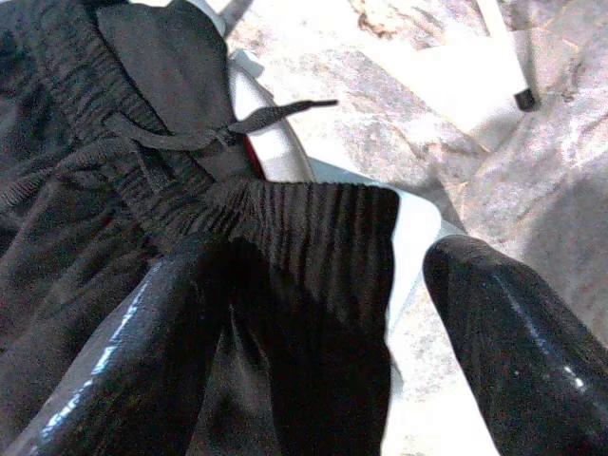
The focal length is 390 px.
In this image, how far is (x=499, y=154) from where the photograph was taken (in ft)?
2.17

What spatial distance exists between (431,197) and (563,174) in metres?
0.21

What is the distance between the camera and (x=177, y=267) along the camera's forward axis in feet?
0.24

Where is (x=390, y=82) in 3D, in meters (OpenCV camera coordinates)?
(0.164, -0.290, 0.757)

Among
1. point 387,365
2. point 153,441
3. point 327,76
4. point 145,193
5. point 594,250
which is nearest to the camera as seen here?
point 153,441

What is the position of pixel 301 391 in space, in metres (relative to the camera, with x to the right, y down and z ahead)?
(-0.001, 0.038, 0.089)

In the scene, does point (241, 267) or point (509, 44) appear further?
point (509, 44)

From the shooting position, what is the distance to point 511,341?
64 mm

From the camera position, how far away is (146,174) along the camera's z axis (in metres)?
0.13

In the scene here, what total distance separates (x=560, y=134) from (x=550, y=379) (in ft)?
2.34

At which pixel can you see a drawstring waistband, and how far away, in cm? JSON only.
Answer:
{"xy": [284, 214], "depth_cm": 10.1}

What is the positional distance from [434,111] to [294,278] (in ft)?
2.31

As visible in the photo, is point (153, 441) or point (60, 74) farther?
point (60, 74)

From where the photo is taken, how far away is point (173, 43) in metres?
0.14

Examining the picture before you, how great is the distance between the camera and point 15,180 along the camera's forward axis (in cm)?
13.0

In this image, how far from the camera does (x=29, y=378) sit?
100 millimetres

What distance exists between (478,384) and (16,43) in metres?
0.19

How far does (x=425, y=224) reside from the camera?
0.41 m
